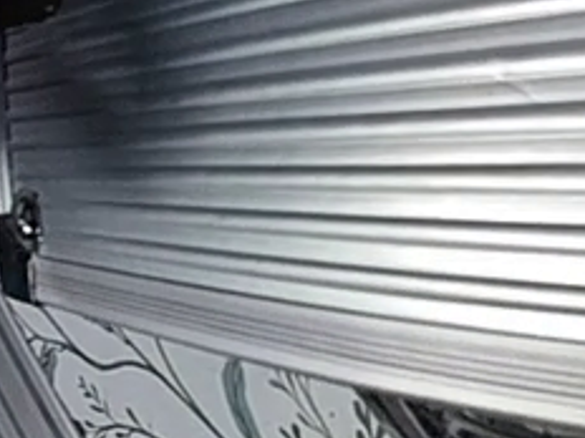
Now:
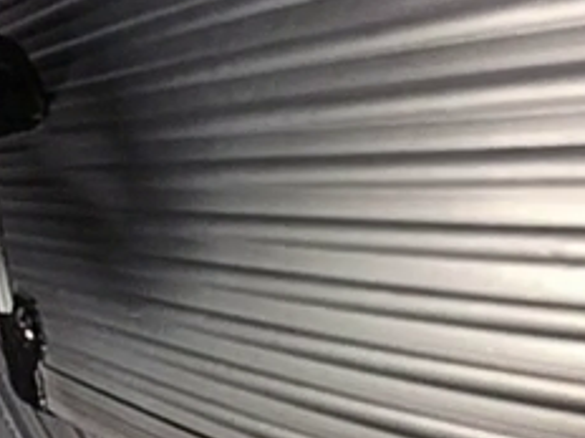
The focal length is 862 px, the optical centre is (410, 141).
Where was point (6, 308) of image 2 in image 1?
[4, 208]
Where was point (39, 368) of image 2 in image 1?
[32, 261]
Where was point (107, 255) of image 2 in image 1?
[118, 131]
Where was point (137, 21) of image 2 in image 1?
out of view
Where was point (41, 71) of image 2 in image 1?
out of view
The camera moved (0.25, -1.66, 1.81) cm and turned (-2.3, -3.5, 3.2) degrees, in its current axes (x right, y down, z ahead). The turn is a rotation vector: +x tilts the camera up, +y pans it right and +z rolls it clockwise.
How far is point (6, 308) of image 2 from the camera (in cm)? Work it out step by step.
Match in image 1: (4, 208)
Lens distortion: too large to triangulate
Estimated depth ≈ 12.2 cm
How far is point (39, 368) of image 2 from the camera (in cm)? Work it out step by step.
Match in image 1: (32, 261)
Lens distortion: too large to triangulate
Estimated depth ≈ 11.7 cm
